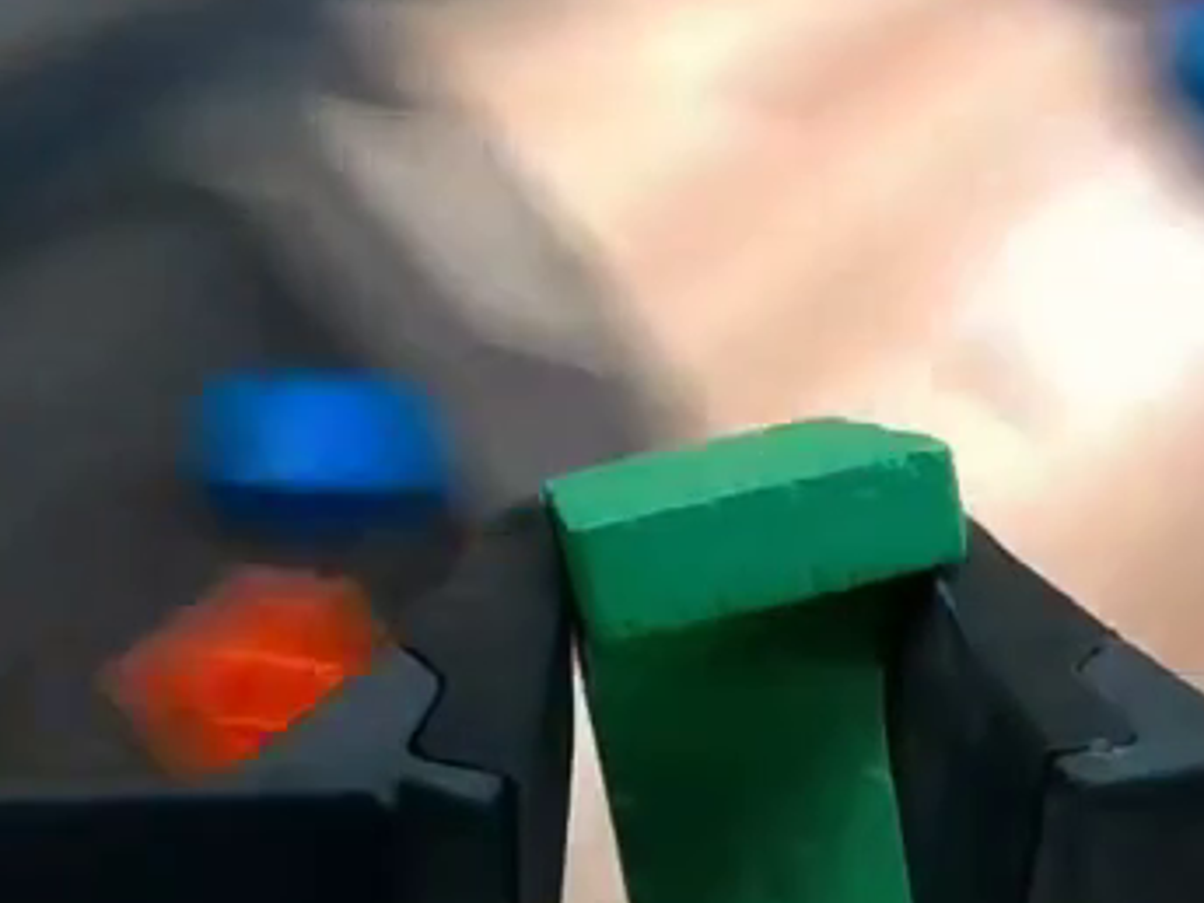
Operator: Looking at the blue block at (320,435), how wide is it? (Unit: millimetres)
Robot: Approximately 44 millimetres
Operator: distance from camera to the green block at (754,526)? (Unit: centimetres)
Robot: Approximately 8.5 centimetres
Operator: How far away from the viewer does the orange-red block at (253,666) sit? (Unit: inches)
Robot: Approximately 7.5 inches
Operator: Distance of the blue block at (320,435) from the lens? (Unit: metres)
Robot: Approximately 0.207 metres
